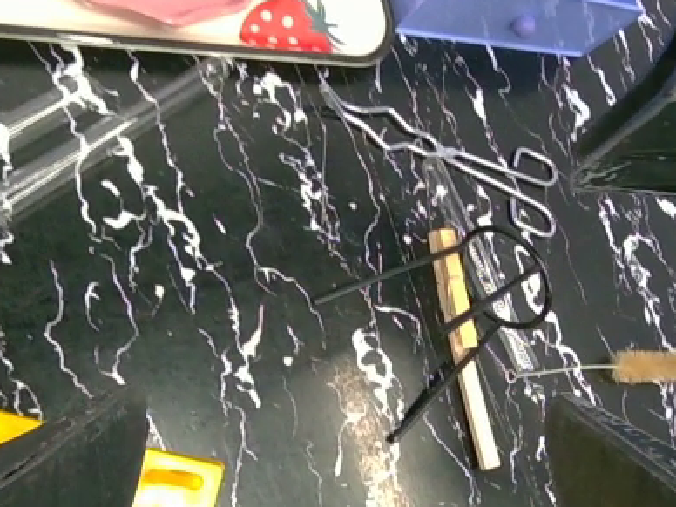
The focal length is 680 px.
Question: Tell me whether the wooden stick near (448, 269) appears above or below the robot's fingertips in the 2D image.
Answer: above

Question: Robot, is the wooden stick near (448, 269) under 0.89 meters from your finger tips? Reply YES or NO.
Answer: YES

